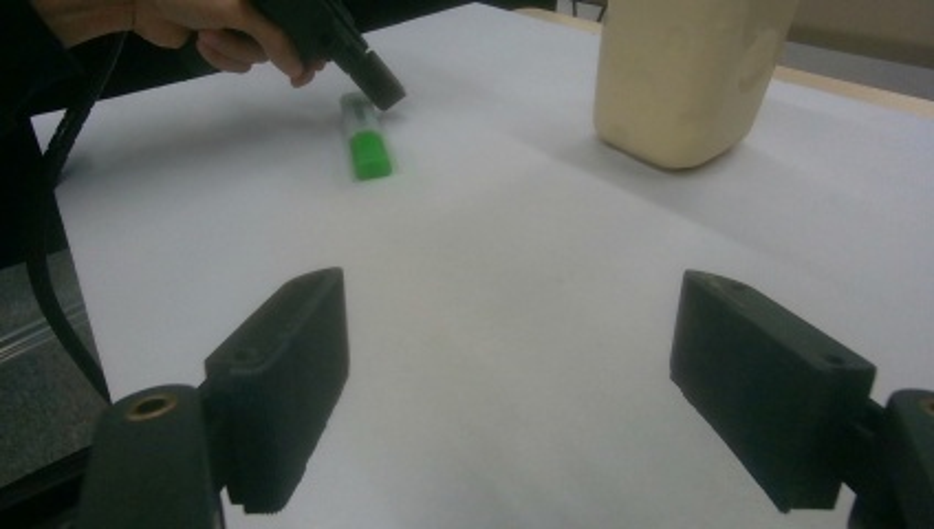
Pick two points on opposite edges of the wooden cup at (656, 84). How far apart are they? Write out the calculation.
Physical size ≈ 9.7 cm
Edges: (595, 84), (767, 84)
Apparent size = 767 − 595 = 172 px
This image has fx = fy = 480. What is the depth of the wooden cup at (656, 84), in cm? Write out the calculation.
Depth = focal length × physical size / apparent size = 480 × 9.7 / 172 = 27.1 cm
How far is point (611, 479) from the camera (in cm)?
16.2
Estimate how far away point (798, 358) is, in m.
0.070
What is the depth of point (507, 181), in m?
0.303
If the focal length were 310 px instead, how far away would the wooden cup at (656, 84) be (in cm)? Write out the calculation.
Depth = focal length × physical size / apparent size = 310 × 9.7 / 172 = 17.5 cm
